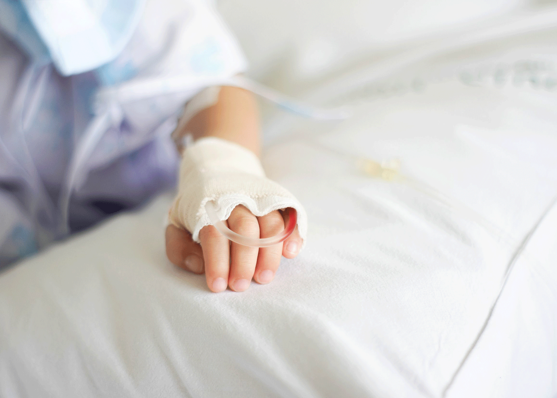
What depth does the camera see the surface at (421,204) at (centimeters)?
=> 30.6cm
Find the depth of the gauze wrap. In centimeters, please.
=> 27.6cm
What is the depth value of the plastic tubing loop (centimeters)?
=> 26.0cm
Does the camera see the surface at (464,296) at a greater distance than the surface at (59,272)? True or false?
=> False
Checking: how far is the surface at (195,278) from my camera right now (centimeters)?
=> 28.0cm
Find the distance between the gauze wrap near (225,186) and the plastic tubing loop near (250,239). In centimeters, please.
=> 3.2cm
